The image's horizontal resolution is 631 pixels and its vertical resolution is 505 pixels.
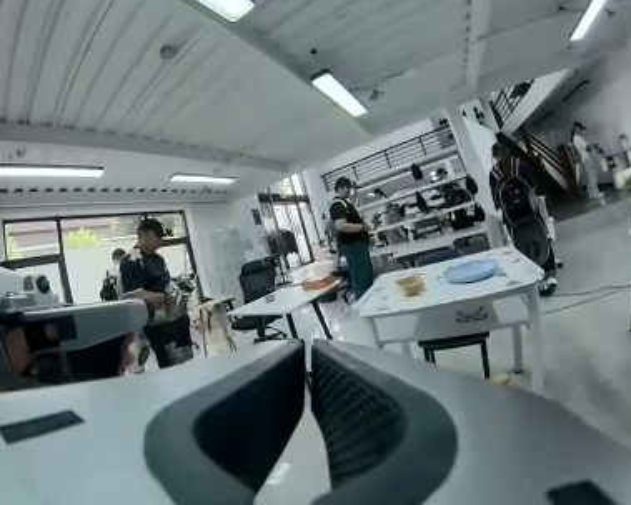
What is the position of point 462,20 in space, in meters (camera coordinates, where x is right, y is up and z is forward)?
(1.592, 2.377, 1.773)

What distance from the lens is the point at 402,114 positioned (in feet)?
12.65

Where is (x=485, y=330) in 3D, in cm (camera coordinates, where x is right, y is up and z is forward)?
(69.8, -33.8, 92.7)

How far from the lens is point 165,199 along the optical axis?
4.61 m

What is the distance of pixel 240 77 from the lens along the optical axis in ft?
6.81

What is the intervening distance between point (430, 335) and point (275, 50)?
7.773 feet

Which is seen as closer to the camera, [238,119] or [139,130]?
[139,130]

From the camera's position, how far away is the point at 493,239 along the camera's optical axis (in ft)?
10.79

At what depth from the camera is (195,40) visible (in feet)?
4.71

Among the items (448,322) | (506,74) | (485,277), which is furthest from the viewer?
(506,74)

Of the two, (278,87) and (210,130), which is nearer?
(278,87)

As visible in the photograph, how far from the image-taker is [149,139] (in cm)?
256.1

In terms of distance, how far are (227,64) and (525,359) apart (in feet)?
10.75

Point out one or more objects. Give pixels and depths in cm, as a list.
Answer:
- table (457, 295): 88.7 cm
- chair (458, 344): 119.0 cm

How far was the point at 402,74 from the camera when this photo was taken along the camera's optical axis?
7.561 ft

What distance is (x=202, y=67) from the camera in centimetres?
176.1

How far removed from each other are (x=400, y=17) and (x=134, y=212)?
17.271 ft

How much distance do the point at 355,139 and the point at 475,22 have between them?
284.8 centimetres
